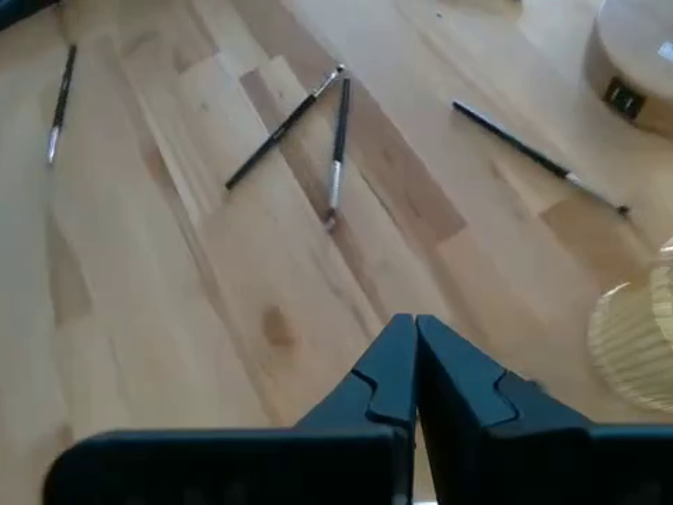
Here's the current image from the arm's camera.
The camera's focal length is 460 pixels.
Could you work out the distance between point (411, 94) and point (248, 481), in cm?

36.4 centimetres

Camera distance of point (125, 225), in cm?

38.0 centimetres

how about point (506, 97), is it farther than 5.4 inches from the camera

yes

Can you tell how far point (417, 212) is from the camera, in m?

0.324 metres

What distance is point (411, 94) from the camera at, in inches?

14.3 inches

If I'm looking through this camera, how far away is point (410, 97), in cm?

36.2 centimetres

